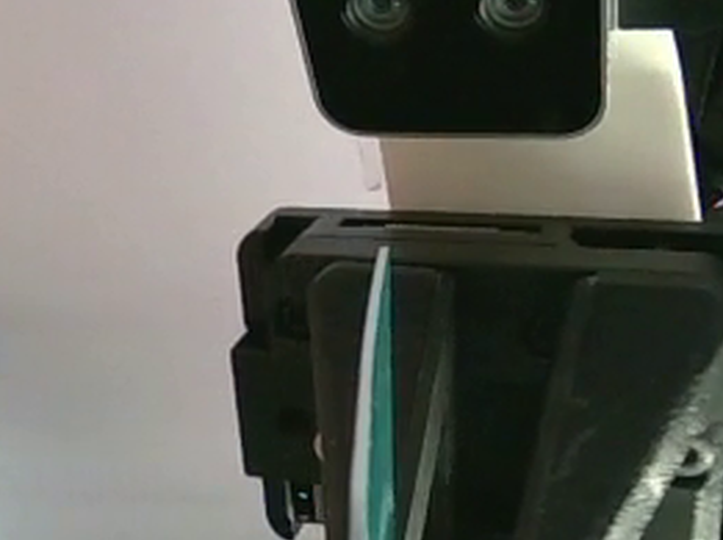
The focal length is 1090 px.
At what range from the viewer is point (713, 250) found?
0.551 ft

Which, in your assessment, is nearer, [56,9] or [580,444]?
[580,444]

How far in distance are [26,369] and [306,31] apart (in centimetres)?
60.4

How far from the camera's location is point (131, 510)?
2.472 ft

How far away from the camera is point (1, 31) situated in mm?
611

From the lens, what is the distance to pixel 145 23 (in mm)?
608

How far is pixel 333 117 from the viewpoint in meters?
0.17

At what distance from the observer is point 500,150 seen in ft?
0.58

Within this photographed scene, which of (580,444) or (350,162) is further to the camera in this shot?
(350,162)

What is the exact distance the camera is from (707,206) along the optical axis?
0.773 feet

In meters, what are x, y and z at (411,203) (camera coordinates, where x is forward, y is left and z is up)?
(0.188, -0.009, 0.011)

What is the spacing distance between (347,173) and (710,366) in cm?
51.5

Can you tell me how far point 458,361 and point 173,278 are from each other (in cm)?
52.7

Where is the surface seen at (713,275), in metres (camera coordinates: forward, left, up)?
(0.146, -0.047, -0.001)

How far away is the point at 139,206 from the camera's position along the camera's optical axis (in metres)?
0.66

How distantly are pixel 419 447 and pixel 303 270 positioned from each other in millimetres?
45

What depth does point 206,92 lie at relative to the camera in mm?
625

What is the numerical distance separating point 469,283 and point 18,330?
0.59m

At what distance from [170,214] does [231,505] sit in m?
0.22

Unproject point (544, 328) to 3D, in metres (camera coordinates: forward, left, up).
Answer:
(0.159, -0.027, -0.009)
